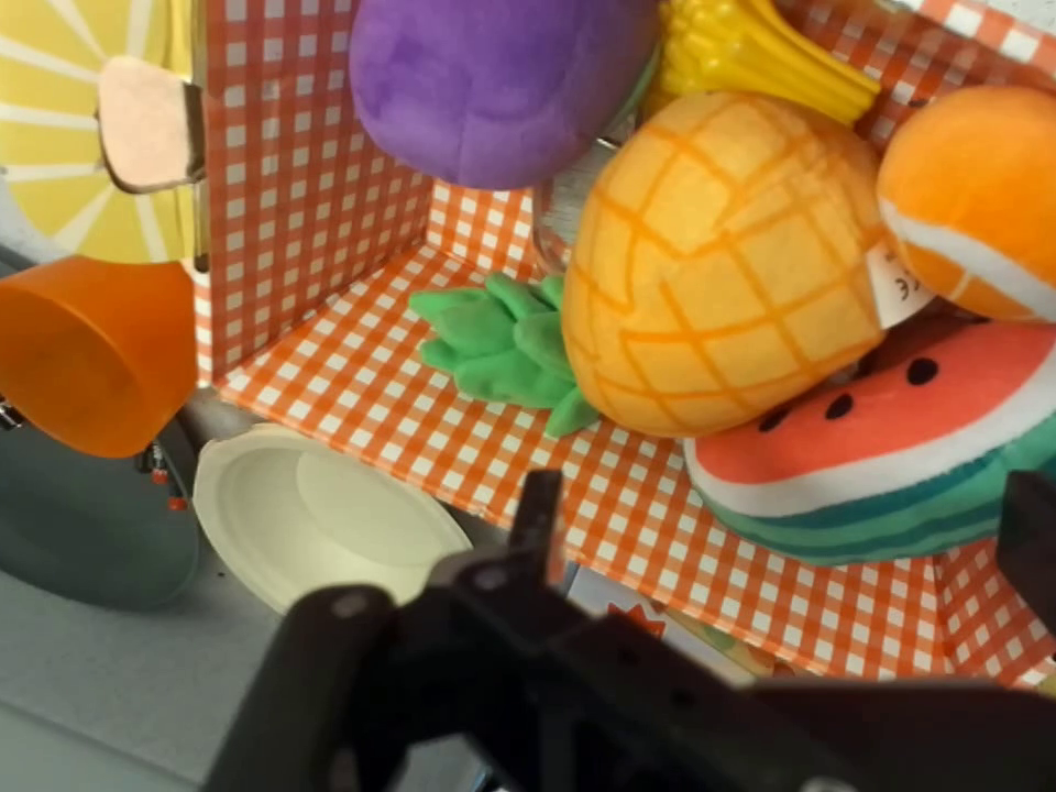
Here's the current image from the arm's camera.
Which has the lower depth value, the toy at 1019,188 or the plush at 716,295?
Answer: the toy
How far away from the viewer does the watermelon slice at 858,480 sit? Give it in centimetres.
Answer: 20 centimetres
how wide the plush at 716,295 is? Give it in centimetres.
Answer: 7 centimetres
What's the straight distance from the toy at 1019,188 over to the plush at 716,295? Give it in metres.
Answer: 0.06 metres
